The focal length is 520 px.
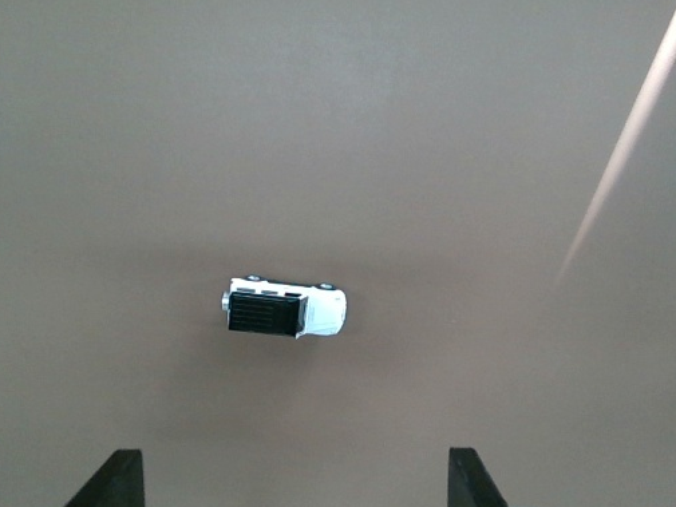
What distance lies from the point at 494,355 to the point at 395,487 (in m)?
0.206

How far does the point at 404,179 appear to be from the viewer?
0.564m

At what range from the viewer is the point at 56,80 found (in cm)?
52.6

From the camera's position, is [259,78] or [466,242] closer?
[259,78]

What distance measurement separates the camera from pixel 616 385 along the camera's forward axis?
0.623 meters

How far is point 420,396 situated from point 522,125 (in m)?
0.328

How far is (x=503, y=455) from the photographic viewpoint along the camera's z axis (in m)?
0.634

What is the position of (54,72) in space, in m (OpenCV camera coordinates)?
(-0.290, -0.185, 0.525)

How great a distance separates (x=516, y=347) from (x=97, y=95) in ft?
1.764

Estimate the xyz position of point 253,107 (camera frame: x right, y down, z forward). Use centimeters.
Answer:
(-8.8, -15.2, 54.2)

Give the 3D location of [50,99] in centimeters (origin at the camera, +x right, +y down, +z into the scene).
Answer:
(-29.7, -15.9, 52.9)

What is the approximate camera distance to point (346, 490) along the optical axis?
0.633 m

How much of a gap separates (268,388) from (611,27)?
54.0 centimetres

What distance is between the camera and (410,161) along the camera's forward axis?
0.560 m

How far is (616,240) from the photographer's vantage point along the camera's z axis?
0.588 metres

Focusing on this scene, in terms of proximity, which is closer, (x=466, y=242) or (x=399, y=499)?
(x=466, y=242)

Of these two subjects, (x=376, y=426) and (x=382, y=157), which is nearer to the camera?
(x=382, y=157)

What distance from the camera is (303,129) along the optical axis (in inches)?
21.60

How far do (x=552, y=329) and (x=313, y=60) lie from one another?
40.3 cm

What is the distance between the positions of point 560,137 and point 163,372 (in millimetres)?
514

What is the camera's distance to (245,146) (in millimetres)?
549
